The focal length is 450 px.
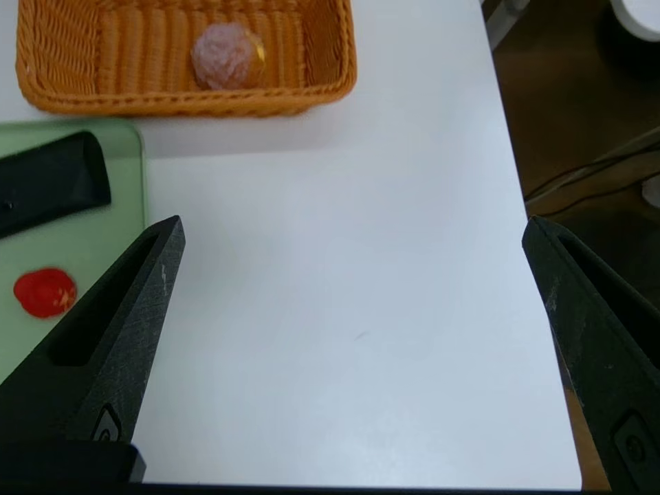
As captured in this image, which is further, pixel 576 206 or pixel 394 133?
pixel 576 206

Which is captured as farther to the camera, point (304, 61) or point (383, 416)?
point (304, 61)

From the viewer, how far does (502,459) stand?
0.44 meters

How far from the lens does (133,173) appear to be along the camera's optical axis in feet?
1.48

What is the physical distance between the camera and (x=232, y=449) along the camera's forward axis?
407mm

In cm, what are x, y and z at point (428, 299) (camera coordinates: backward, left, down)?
(-46.6, -10.2, 5.4)

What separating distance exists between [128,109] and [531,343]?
452 millimetres

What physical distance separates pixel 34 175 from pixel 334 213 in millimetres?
290

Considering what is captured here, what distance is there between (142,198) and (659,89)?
1.67 metres

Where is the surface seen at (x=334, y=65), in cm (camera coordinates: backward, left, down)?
(-43.0, -0.4, -17.5)

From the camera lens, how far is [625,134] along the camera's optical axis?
55.38 inches

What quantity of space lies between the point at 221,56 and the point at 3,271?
0.29 metres

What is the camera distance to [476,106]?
533 mm

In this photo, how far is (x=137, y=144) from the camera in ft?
1.50

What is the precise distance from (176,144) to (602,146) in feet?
4.48

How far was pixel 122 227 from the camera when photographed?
43.5 cm

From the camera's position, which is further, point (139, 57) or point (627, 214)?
point (627, 214)

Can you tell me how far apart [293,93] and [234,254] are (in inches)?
6.50

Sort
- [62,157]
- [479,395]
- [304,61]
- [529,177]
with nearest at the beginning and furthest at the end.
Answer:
[62,157] < [479,395] < [304,61] < [529,177]

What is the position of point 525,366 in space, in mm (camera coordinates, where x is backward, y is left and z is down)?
(-465, -201, 123)

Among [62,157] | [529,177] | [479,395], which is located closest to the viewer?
[62,157]

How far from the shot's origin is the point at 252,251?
451 millimetres

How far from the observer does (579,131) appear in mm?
1383
